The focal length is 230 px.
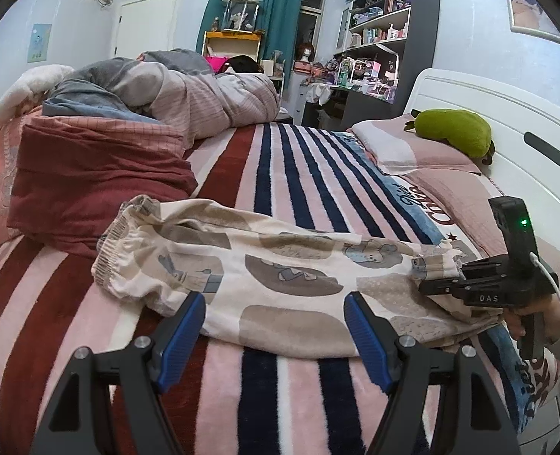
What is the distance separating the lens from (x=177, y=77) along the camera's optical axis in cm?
49.1

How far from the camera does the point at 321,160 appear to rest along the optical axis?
2.343ft

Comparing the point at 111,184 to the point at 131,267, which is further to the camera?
the point at 111,184

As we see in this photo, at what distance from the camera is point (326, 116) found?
199.3 centimetres

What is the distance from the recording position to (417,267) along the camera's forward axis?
0.244 m

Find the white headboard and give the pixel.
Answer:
[504, 106]

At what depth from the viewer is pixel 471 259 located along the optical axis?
23.9 centimetres

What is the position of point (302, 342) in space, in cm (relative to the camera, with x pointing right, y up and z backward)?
(2.1, -10.6, -19.6)

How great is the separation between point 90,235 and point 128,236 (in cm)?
9.5

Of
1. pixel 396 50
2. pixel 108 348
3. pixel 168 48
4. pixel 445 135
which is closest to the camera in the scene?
pixel 108 348

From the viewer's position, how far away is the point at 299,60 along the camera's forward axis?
231.4 cm

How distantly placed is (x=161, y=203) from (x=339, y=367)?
274 mm

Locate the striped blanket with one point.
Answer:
(314, 175)

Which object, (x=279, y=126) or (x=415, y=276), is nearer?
(x=415, y=276)

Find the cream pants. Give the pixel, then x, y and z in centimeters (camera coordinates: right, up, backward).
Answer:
(284, 276), at (0.5, -5.1, -23.5)

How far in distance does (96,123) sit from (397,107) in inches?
63.34

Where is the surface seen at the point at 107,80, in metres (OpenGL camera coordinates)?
(-0.395, 0.346, -0.344)

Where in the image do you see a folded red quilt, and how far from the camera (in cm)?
[94, 182], 24.1 cm

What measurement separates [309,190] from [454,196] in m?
0.441

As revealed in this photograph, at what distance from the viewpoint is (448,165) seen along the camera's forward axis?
67.2cm

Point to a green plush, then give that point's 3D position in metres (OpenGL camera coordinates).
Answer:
(455, 129), at (0.685, 0.387, -0.653)

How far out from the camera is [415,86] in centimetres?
112.6
